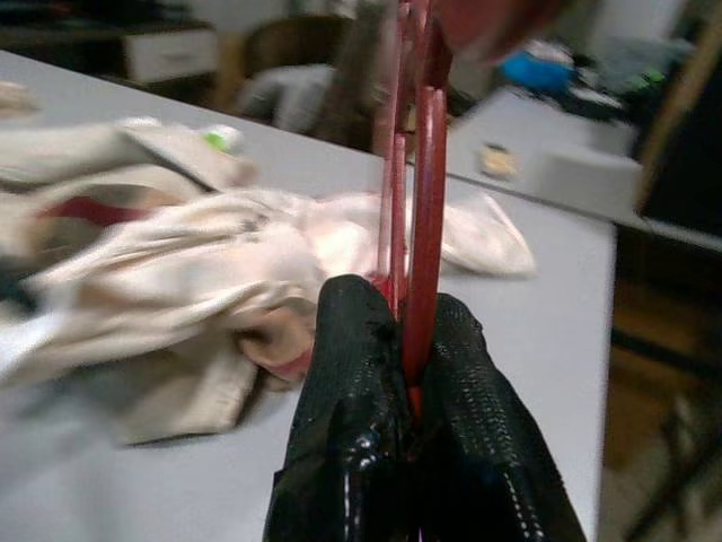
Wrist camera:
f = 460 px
Between the surface at [419, 384] and the surface at [157, 167], what's closest to the camera? Format: JSON
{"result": "surface at [419, 384]"}
Between the surface at [291, 241] and the surface at [73, 361], what's closest to the camera? Format: JSON
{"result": "surface at [73, 361]"}
Between the surface at [123, 146] and the surface at [90, 353], what's closest to the camera? Format: JSON
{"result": "surface at [90, 353]"}
I'm checking: the surface at [192, 303] further than 200 millimetres from the camera? Format: JSON
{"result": true}
Could you work out the distance between the surface at [157, 167] and the surface at [90, 353] in mm? Format: JSON
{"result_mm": 219}
The surface at [123, 146] is how far from the surface at [291, 241] in mm? Format: JSON
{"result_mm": 205}
